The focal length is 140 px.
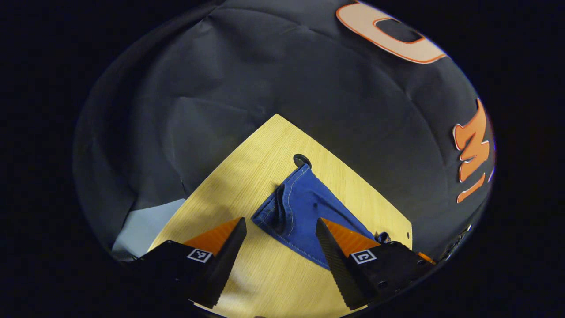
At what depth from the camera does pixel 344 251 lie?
0.251 ft

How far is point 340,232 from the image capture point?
106 millimetres

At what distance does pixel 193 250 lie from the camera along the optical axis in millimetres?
64

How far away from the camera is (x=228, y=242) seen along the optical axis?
9.1 cm

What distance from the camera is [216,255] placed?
0.069 metres

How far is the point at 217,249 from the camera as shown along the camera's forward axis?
0.075 meters

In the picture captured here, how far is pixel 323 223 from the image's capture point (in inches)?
5.03

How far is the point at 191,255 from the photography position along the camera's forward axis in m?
0.058
